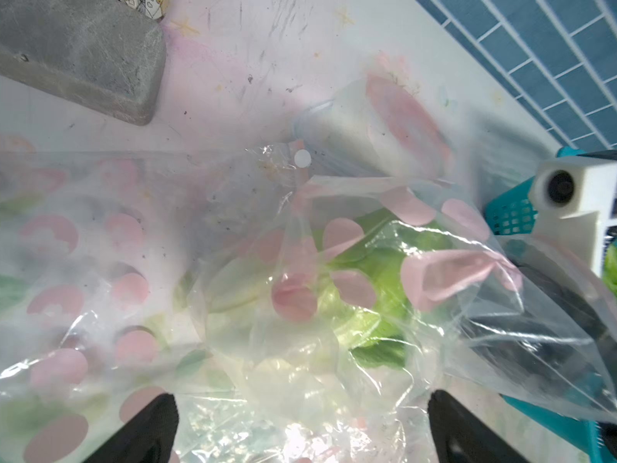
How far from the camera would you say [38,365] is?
0.523ft

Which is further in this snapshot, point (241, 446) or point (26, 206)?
point (241, 446)

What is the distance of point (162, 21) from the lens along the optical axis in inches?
9.04

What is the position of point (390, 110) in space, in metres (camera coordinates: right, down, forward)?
(0.106, -0.144, 0.347)

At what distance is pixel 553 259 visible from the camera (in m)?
0.147

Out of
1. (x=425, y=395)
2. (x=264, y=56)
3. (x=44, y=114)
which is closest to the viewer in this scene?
(x=44, y=114)

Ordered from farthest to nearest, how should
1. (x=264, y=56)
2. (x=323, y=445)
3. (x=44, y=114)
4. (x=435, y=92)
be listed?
(x=435, y=92) > (x=264, y=56) > (x=323, y=445) > (x=44, y=114)

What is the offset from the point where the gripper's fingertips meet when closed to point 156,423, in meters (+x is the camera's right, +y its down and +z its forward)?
(-0.045, 0.000, -0.015)

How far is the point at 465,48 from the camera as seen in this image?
18.02 inches

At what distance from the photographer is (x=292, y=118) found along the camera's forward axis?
276 millimetres

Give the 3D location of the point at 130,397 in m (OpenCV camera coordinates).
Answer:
(-0.130, 0.113, 0.178)

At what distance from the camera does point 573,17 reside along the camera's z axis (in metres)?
0.399

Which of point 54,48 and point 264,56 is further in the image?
point 264,56

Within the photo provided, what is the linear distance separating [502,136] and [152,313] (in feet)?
1.918

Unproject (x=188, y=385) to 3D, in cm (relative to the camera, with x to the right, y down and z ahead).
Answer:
(-9.5, 11.4, 19.6)

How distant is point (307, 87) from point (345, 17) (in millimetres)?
113

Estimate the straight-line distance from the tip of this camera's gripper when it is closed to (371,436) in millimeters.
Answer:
236

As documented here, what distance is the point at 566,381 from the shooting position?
0.136 m

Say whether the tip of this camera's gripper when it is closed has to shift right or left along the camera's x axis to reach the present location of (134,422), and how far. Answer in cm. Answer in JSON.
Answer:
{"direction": "left", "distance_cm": 5.0}

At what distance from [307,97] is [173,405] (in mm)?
282

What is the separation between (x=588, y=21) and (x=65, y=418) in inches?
28.45

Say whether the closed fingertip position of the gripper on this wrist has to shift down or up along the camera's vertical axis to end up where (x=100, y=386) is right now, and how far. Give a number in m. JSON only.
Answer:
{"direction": "down", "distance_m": 0.046}

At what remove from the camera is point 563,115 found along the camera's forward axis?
53.8cm

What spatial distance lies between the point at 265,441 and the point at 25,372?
0.177 meters

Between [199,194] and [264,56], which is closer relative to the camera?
[199,194]

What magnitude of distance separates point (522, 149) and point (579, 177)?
472mm

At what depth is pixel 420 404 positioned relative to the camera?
0.993 feet
